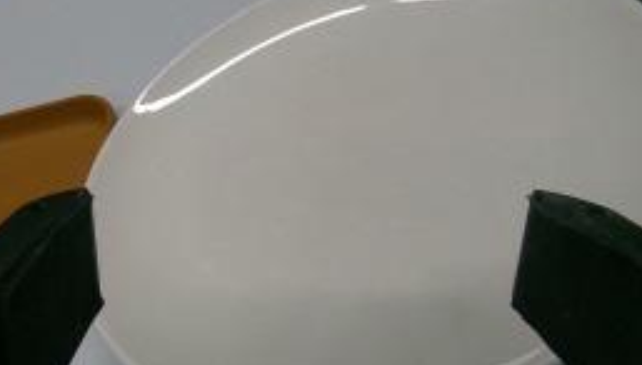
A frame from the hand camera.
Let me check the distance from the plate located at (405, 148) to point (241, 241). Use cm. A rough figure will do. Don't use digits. Seven centimetres.
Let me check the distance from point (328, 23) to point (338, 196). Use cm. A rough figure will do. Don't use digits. Ten centimetres.
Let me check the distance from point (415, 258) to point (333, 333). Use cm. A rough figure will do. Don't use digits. Three centimetres.
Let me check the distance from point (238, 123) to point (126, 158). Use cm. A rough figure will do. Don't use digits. Five centimetres.
